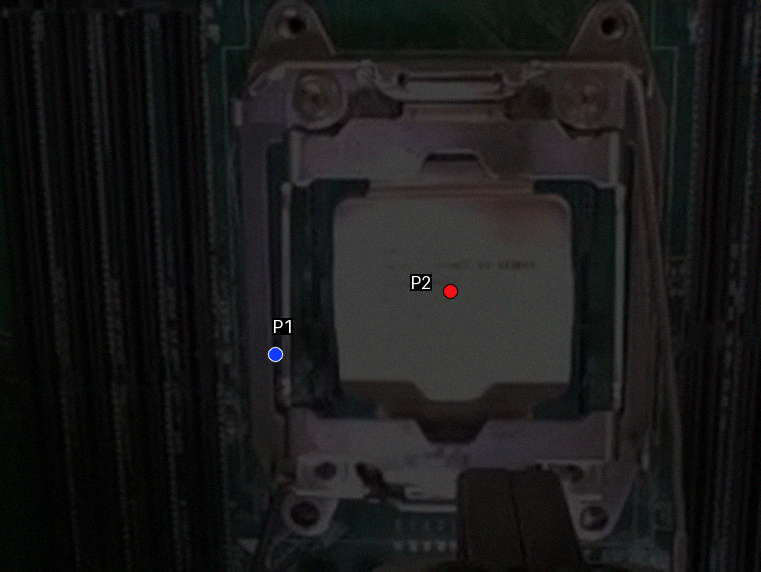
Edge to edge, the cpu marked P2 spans 1.7 inches.
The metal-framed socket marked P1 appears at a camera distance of 8.0 inches.
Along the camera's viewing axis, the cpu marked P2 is 7.5 inches out.
